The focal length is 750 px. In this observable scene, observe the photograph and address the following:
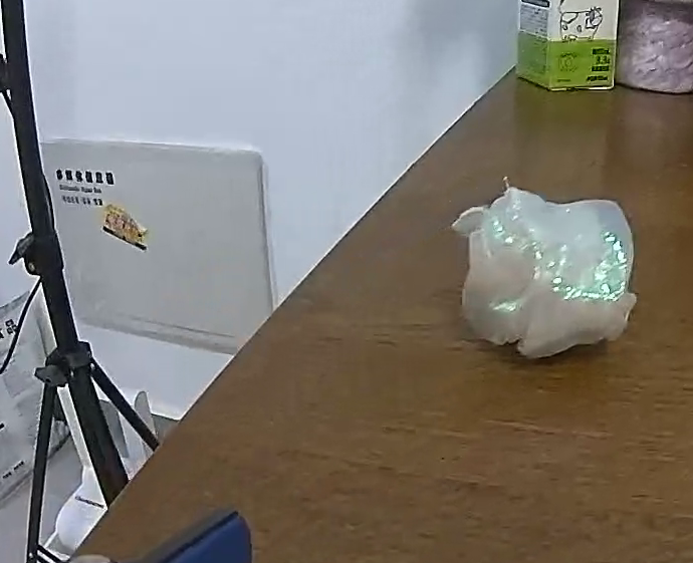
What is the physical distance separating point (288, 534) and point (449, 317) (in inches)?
5.05

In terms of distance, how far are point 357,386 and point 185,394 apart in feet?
3.48

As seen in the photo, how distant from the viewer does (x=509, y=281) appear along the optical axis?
24.3 centimetres

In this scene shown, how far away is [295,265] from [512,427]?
0.85m

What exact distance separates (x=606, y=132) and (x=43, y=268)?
54.7cm

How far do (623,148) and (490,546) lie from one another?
0.39 meters

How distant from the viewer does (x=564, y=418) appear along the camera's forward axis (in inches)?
9.32

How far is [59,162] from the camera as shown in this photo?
1154 millimetres

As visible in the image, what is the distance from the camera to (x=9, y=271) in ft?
4.38

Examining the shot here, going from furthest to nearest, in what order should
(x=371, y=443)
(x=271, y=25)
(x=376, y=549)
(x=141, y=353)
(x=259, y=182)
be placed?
(x=141, y=353), (x=259, y=182), (x=271, y=25), (x=371, y=443), (x=376, y=549)

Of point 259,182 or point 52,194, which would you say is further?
point 52,194

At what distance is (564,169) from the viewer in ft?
1.51

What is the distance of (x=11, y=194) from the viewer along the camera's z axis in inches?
49.18

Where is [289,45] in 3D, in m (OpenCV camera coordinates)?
(-0.080, -0.300, 0.929)

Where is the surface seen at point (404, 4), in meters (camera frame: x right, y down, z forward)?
(0.059, -0.330, 0.851)

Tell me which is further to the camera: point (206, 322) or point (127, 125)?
point (206, 322)

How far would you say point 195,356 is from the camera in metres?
1.22

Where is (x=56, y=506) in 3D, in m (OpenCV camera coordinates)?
(-0.525, 0.380, 1.217)

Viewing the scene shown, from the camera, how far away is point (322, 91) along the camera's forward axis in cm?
94.1

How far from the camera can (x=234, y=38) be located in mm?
954

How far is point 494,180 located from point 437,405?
0.742 feet

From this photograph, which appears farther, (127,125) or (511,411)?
(127,125)

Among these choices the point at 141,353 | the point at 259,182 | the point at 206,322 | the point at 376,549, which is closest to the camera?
the point at 376,549
